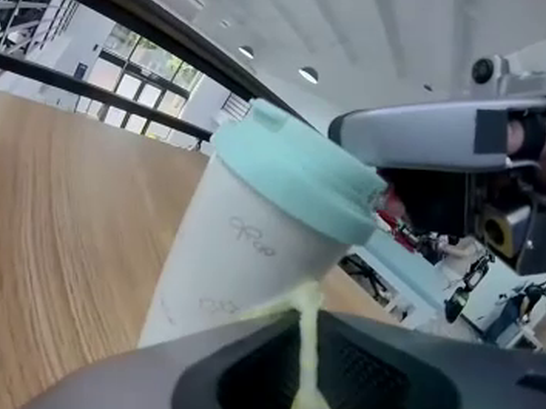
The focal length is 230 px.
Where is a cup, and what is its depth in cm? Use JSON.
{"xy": [283, 201], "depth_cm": 7.7}
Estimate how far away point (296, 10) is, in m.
4.370
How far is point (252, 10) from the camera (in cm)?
497.4
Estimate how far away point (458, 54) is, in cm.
299.8
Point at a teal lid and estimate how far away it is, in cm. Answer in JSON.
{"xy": [273, 152], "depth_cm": 7.8}
